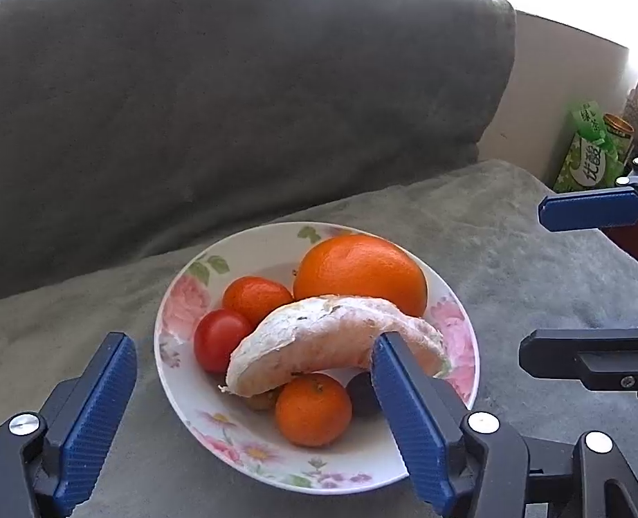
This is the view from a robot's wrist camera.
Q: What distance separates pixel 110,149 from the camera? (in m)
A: 0.241 meters
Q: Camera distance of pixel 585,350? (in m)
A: 0.114 meters
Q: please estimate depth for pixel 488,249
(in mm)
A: 350 millimeters
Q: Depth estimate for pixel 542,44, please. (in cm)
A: 48.6 centimeters
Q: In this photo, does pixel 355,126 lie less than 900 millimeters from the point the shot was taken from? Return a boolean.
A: true
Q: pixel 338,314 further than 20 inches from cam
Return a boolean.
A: false
